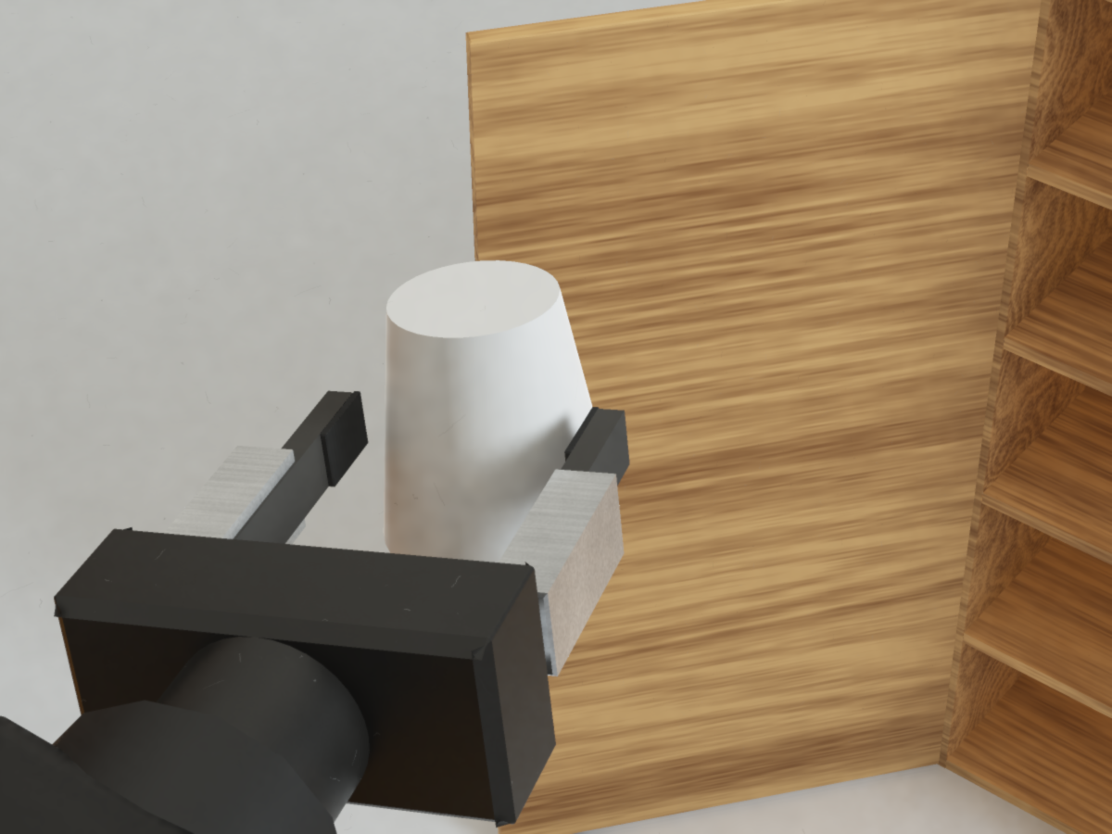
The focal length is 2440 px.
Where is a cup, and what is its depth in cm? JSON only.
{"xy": [474, 406], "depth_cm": 74.7}
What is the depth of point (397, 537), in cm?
78.2
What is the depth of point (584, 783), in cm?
192.1
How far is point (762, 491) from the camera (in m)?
1.762
